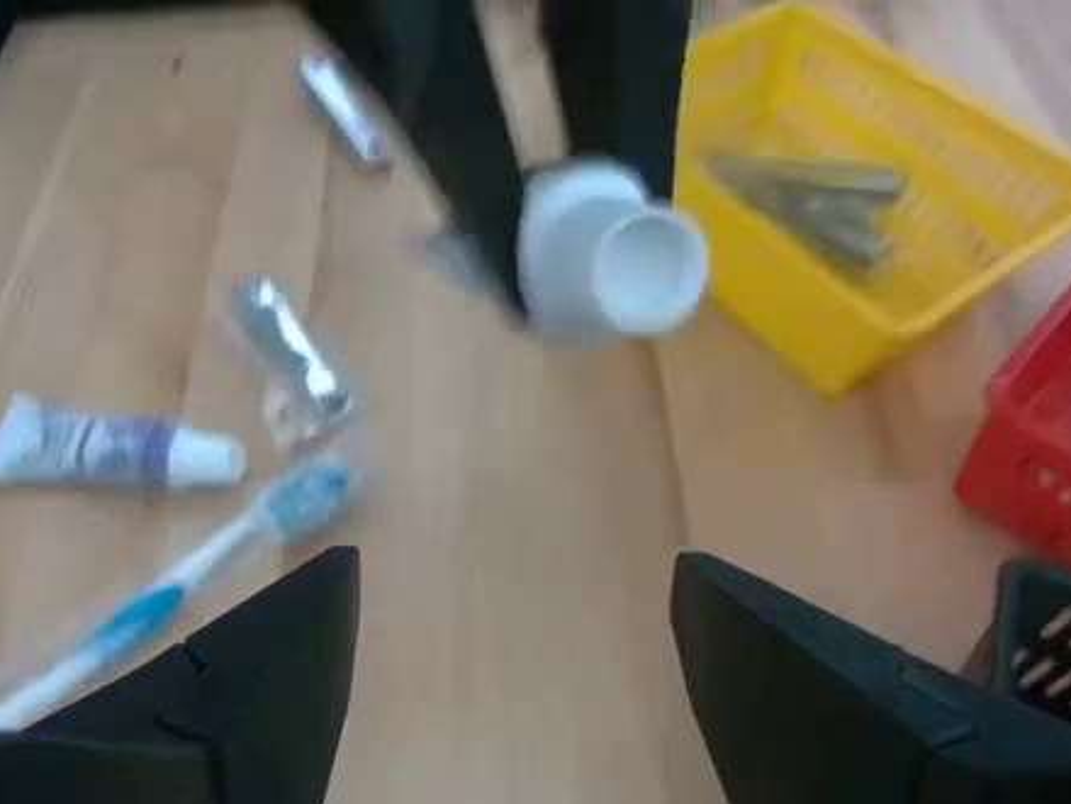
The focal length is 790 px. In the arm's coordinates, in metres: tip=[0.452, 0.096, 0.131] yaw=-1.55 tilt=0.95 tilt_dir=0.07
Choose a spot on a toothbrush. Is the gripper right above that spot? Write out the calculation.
Toothbrush: pixel (305, 498)
Going straight down, the gripper lands at: (530, 779)
Gap right in the image ≈ -0.071 m
Gap up in the image ≈ 0.086 m
Image right, in the arm's axes = (cos(yaw), sin(yaw)) = (cos(-1.55), sin(-1.55)) = (0.021, -1.000)
Image up, in the arm's axes = (-sin(yaw), cos(yaw)) = (1.000, 0.021)
Move = gap right × image right + gap up × image up = -0.071 × (0.021, -1.000) + 0.086 × (1.000, 0.021) = (0.085, 0.073) m
New position = tip + move = (0.452, 0.096) + (0.085, 0.073) = (0.537, 0.169) m
Length of the move = √(0.085² + 0.073²) = 0.112 m
Lined up (within 0.02 m)? 0.112 ≥ 0.02, so no
